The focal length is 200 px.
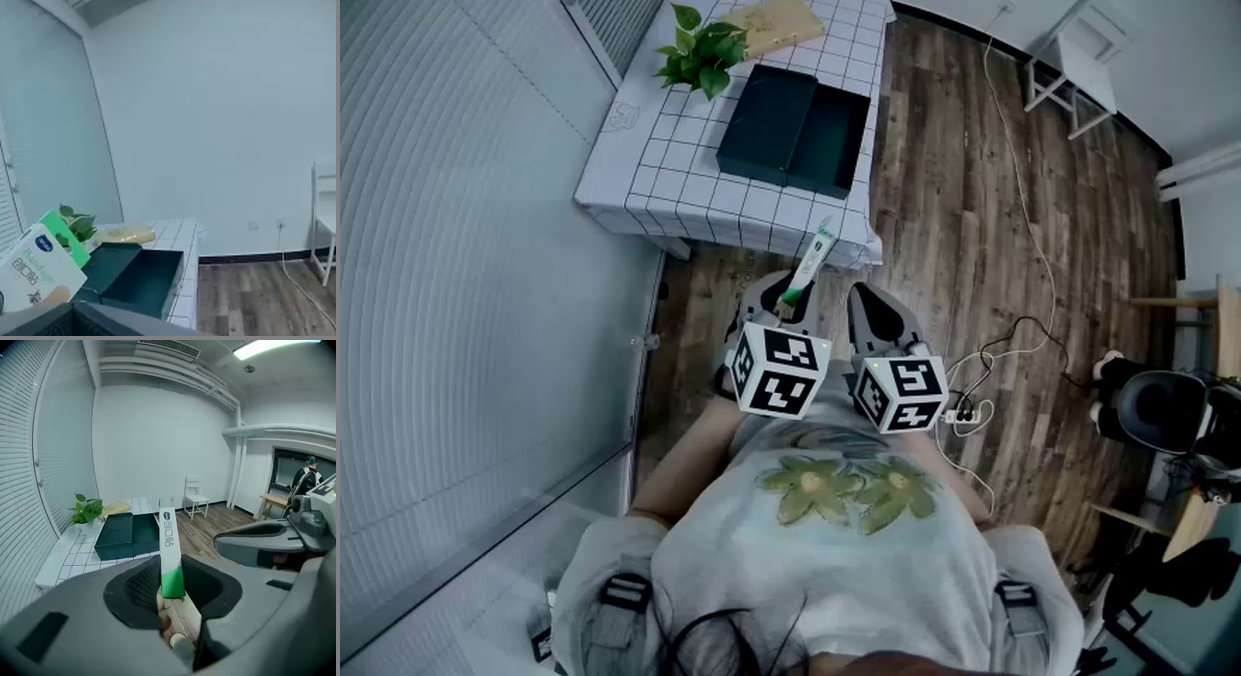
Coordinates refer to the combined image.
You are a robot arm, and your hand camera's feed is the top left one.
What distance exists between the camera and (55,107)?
1.069 m

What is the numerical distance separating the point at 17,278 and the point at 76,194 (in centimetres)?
110.1

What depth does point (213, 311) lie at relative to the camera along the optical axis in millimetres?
1304

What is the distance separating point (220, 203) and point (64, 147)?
1.456m

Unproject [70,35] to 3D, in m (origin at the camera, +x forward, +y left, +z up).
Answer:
(1.526, 0.730, 1.238)

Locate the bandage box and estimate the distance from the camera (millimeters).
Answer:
(32, 263), 110 millimeters

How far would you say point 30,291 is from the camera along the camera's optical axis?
0.099 metres

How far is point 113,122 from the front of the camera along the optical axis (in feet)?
5.845

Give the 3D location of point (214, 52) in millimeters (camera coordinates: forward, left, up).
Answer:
(1860, -479, 1031)

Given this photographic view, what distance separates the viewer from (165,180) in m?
1.852

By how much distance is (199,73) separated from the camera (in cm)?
185.4

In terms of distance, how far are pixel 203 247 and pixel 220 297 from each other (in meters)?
0.548

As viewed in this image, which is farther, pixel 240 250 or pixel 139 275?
pixel 240 250

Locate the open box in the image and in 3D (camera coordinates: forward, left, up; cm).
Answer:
(144, 271), at (55.1, 5.3, -30.6)

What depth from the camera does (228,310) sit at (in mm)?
1312

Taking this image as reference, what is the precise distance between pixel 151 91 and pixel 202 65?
52.0cm

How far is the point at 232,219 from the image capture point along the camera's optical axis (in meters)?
1.959

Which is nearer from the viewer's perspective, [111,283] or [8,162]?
[111,283]

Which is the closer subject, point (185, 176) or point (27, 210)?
point (27, 210)
